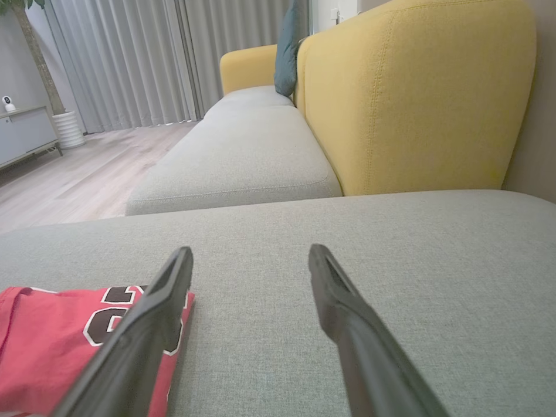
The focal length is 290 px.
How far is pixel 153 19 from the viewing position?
328.0cm

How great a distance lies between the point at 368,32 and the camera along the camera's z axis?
588mm

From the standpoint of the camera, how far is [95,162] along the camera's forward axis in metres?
2.387

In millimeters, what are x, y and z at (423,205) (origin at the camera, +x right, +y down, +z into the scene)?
(223, -3, 470)

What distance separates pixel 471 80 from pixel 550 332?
0.450 metres

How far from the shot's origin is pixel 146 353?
64 mm

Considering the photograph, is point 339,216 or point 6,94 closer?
point 339,216

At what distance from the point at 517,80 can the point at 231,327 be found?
63.9cm

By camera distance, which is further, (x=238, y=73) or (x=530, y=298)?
(x=238, y=73)

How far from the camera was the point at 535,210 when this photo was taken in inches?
17.77

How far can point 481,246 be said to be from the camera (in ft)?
1.185

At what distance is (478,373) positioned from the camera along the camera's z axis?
0.737 feet

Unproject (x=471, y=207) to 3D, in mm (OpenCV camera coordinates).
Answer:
(289, -1, 461)

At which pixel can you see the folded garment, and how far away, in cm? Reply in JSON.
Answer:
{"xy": [30, 343], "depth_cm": 20.9}

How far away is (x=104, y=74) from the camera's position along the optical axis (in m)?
3.502

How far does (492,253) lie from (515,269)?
2.9 cm

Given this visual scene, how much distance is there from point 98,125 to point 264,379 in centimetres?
446.9

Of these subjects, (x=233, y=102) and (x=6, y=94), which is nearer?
(x=233, y=102)
